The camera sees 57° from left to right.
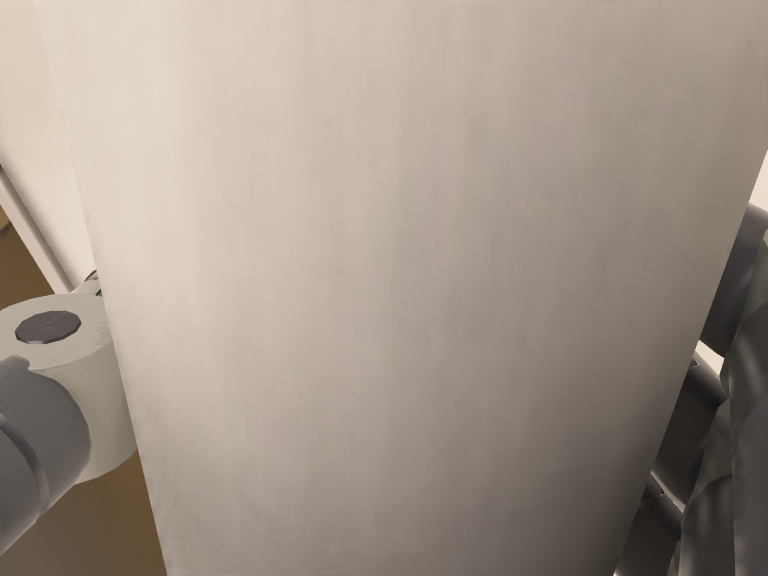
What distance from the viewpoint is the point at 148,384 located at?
7.4cm

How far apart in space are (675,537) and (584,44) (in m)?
0.117

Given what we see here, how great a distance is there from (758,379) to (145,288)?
0.210 feet

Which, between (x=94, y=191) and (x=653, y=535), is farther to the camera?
(x=653, y=535)

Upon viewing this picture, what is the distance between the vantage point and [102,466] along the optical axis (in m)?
0.127

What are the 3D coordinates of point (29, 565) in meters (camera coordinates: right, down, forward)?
(-0.551, 0.432, 1.089)

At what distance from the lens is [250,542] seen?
7.0 centimetres

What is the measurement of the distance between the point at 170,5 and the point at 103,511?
4.807ft

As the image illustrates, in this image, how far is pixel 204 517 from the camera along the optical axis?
75 millimetres

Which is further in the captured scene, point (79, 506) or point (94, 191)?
point (79, 506)

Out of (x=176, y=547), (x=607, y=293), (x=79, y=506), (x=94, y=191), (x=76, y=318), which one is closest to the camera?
(x=607, y=293)

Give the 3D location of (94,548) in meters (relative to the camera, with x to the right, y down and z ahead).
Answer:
(-0.526, 0.474, 1.273)

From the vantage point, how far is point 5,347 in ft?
0.387

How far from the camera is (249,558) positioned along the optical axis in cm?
7.2

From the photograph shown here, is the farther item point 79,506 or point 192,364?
point 79,506

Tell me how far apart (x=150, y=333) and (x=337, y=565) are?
0.091 ft

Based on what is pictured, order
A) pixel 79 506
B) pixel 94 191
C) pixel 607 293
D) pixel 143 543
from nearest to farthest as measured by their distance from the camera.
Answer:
pixel 607 293 → pixel 94 191 → pixel 79 506 → pixel 143 543

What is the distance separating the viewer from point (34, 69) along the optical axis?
22.46 inches

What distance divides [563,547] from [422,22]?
0.047 metres

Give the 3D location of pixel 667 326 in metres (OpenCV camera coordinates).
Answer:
(0.021, 0.003, 0.051)

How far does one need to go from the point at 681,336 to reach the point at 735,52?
0.023m

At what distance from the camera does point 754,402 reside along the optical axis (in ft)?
0.242

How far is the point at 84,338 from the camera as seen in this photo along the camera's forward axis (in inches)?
4.75
